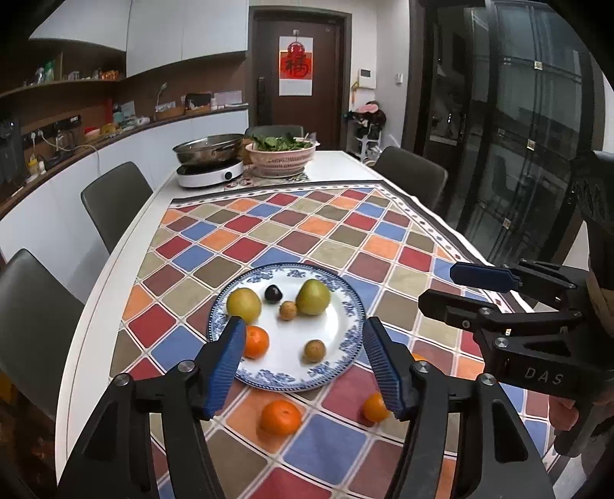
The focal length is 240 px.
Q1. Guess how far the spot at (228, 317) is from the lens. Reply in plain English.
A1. The camera sees the spot at (228, 317) at a depth of 314 mm.

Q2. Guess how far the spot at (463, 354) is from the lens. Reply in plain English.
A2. The camera sees the spot at (463, 354) at a depth of 266 mm.

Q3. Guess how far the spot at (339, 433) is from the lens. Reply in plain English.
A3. The camera sees the spot at (339, 433) at a depth of 202 mm.

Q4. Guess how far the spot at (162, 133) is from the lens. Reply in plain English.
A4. The camera sees the spot at (162, 133) at a depth of 1426 mm.

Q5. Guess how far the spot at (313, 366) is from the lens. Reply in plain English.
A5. The camera sees the spot at (313, 366) at a depth of 260 mm.

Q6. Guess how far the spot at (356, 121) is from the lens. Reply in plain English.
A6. The camera sees the spot at (356, 121) at a depth of 1856 mm.

